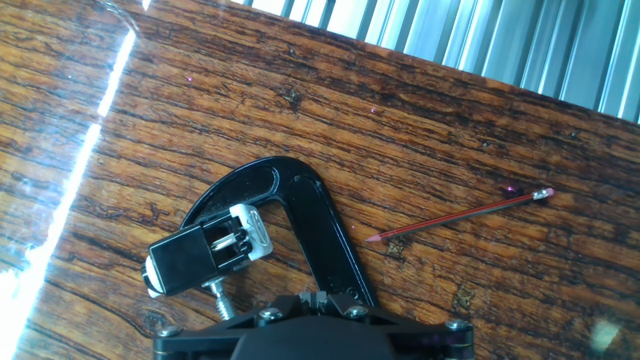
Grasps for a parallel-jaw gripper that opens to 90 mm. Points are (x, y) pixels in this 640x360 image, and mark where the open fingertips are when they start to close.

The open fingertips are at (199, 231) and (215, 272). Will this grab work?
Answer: No

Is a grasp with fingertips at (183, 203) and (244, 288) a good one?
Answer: Yes

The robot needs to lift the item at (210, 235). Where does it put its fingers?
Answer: [[193, 214], [222, 289]]

